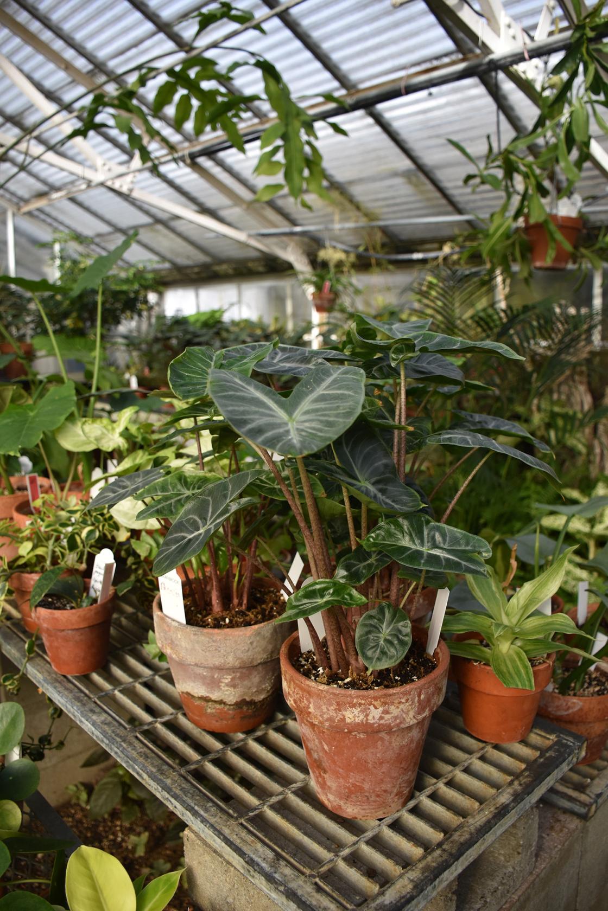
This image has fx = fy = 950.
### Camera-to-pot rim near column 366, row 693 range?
0.866 m

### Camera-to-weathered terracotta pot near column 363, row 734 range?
0.881 m

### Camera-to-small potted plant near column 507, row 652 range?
0.987 m

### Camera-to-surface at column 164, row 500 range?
0.997 m

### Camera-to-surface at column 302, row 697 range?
0.904 m

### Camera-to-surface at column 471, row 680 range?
1.017 m

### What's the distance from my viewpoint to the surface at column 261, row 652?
1.034 m

